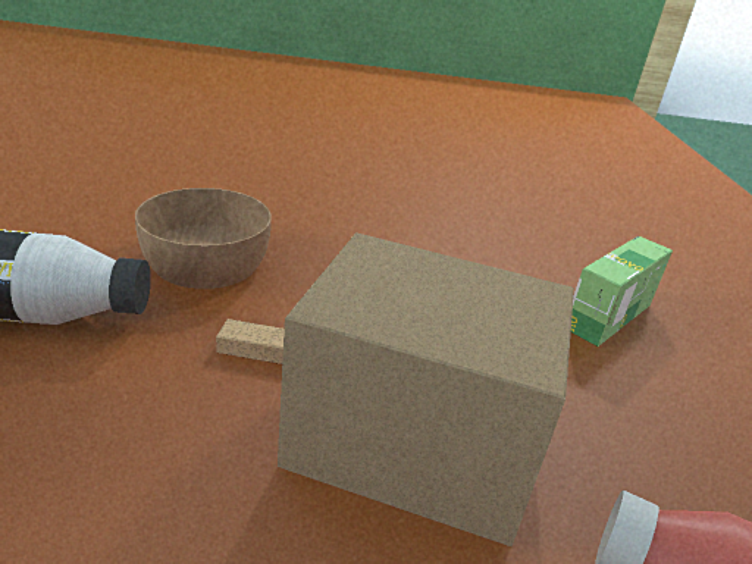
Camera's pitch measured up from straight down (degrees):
59 deg
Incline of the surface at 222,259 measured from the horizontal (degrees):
86 deg
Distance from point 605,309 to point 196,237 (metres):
0.272 m
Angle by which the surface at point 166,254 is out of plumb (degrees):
4 deg
